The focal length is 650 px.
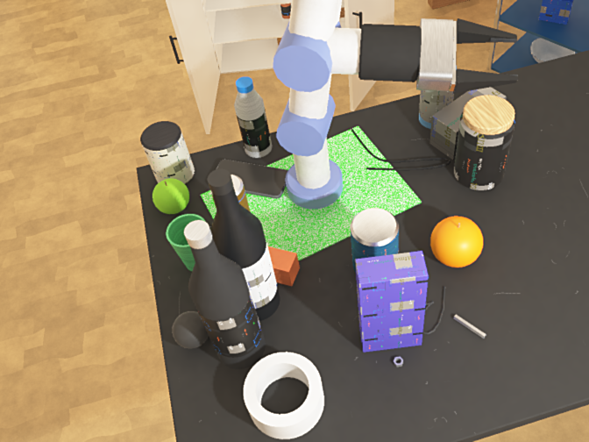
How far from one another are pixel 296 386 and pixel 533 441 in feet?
3.294

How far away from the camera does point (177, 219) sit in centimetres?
106.7

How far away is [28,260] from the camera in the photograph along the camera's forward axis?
2234 mm

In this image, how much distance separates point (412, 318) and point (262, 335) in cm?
23.0

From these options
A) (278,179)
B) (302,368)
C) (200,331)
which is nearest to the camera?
(302,368)

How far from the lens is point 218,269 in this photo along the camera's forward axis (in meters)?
0.818

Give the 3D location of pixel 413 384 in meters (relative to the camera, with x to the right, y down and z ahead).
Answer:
(0.173, 0.238, 0.939)

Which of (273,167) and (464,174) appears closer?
(464,174)

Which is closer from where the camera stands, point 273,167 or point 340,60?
point 340,60

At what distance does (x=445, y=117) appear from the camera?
3.821ft

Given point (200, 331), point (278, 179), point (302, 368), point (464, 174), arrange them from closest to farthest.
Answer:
1. point (302, 368)
2. point (200, 331)
3. point (464, 174)
4. point (278, 179)

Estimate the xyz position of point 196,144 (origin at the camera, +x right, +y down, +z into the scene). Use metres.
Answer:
(-0.373, -0.293, 2.491)

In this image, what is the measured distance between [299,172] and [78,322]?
123.0cm

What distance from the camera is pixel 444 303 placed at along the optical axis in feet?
3.327

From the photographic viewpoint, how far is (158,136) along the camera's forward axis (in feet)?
3.804

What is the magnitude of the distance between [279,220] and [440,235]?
291mm

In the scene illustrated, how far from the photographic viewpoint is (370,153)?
1.220 meters

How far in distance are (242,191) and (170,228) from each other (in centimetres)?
13.5

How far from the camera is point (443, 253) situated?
1.013m

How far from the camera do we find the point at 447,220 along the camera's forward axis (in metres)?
1.026

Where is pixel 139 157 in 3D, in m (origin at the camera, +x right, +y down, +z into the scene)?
(-0.587, -0.241, 2.481)

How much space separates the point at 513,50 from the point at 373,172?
1710mm
